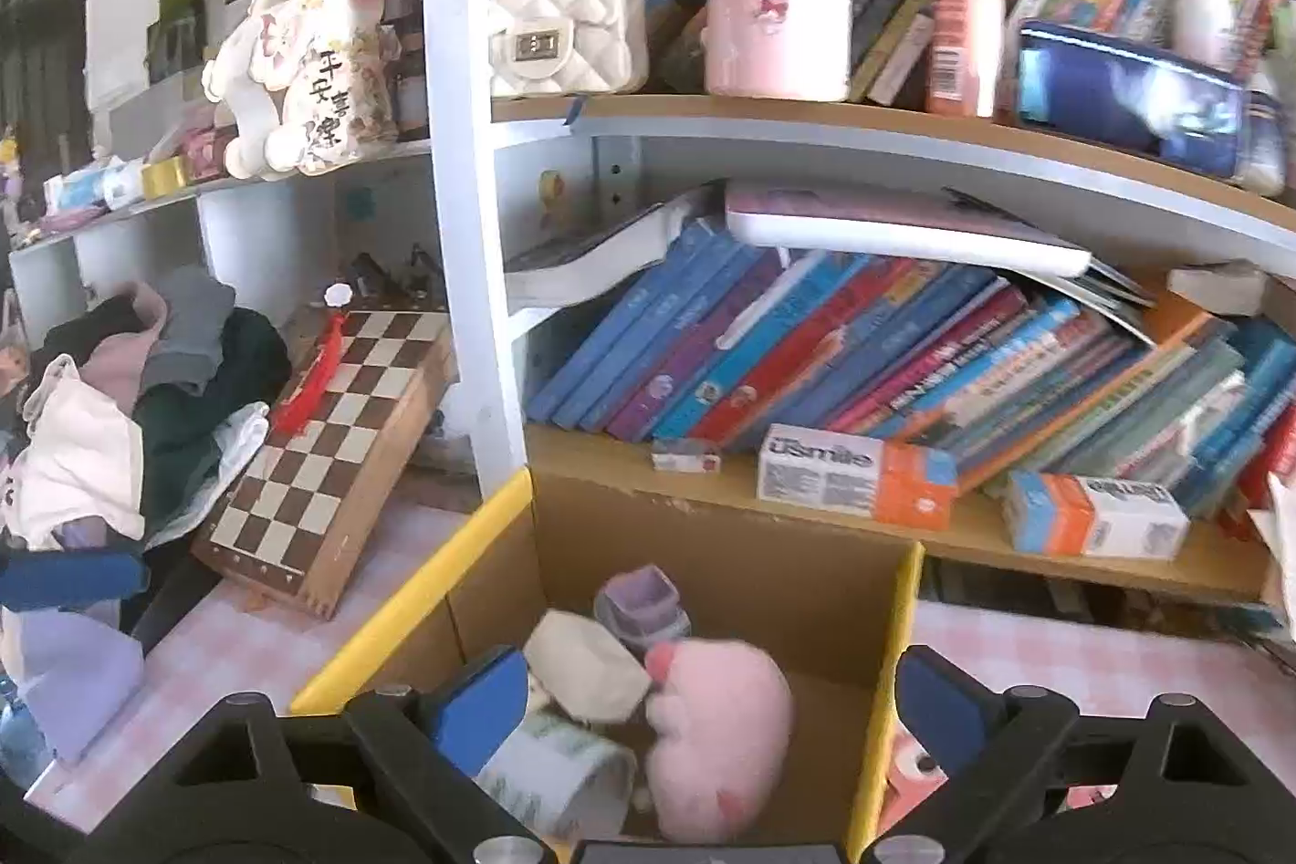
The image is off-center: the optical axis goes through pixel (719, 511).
**Question:** xyz of the pink plush toy relative to the camera, in inches, axes x right, y down, z forward.
**Answer:** [0.2, 4.0, 12.2]

